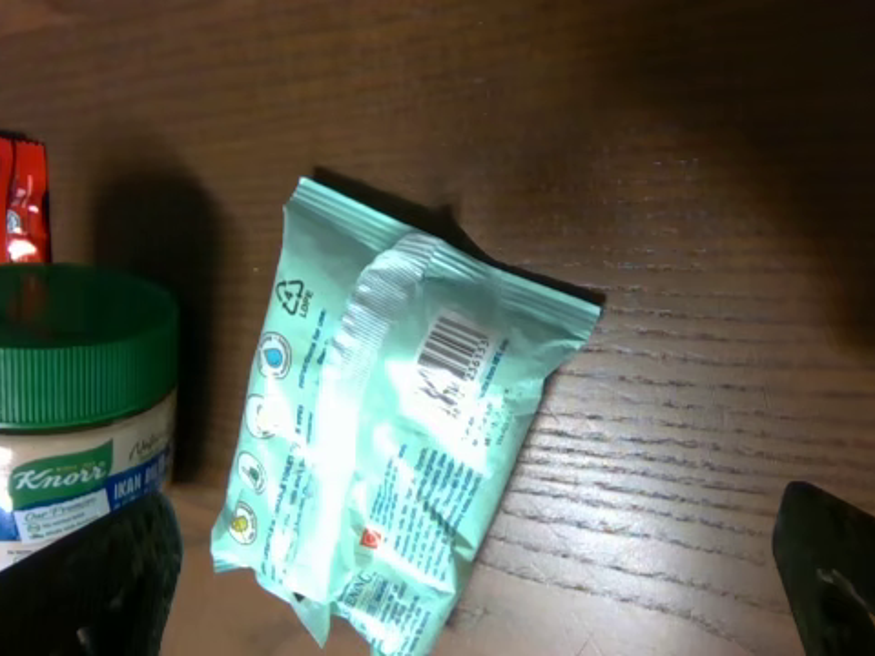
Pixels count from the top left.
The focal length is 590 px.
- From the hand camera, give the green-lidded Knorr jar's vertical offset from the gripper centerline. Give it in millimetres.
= up 6
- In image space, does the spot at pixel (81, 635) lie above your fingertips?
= no
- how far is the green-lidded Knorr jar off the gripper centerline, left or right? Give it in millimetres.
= left 108
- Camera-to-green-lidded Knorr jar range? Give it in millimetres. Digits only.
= 146
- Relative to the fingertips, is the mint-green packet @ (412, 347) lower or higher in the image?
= higher
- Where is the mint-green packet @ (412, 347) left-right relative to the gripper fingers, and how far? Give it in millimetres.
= left 13
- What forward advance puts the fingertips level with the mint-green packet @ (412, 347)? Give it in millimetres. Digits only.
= 56
